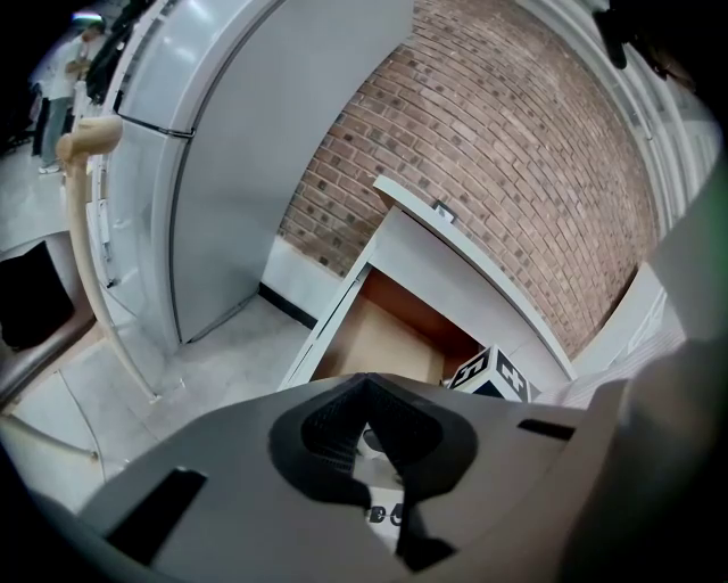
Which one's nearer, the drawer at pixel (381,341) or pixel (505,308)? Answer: Pixel (505,308), it seems.
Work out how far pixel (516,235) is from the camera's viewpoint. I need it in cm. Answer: It's roughly 61.3 cm from the lens.
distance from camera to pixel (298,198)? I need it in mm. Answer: Its depth is about 696 mm.
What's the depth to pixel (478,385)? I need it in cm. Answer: 11.7 cm, roughly.
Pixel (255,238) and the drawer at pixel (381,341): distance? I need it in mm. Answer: Just about 604 mm.
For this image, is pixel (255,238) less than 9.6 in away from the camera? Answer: no
